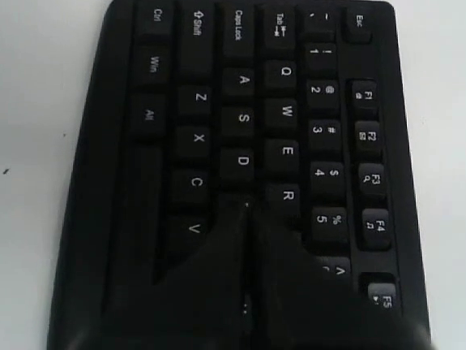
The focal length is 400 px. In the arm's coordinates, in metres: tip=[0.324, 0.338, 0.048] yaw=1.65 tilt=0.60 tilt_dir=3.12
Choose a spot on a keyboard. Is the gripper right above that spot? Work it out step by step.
Keyboard: at (222, 98)
Where the gripper would land: (239, 248)
Gap right in the picture ≈ -0.009 m
Gap up in the picture ≈ 0.064 m
Picture right, in the arm's axes = (cos(yaw), sin(yaw)) = (cos(1.65), sin(1.65)) = (-0.079, 0.997)
Picture up, in the arm's axes = (-sin(yaw), cos(yaw)) = (-0.997, -0.079)
Move = gap right · picture right + gap up · picture up = -0.009 · (-0.079, 0.997) + 0.064 · (-0.997, -0.079) = (-0.063, -0.014) m
New position = tip + move = (0.324, 0.338) + (-0.063, -0.014) = (0.261, 0.324) m
Length of the move = √((-0.063)² + (-0.014)²) = 0.065 m
Lined up (within 0.02 m)? 0.065 ≥ 0.02, so no
